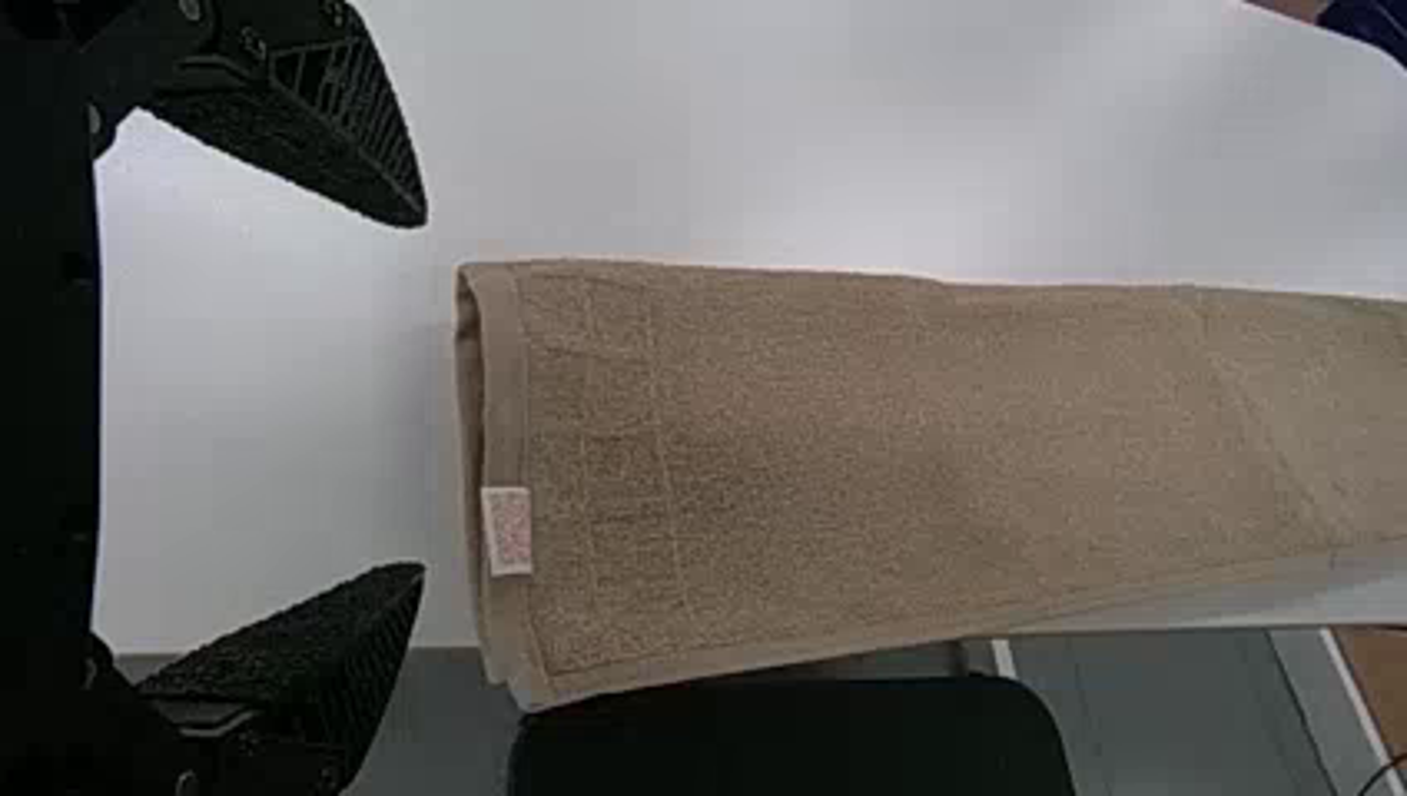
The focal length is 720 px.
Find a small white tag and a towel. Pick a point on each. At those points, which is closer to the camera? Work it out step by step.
Small white tag: pixel (509, 532), depth: about 24.6 cm
Towel: pixel (831, 449), depth: about 30.7 cm
Compare the depths: 24.6 < 30.7
Closer: small white tag
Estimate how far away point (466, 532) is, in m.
0.24
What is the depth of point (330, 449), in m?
0.24
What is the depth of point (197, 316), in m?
0.25
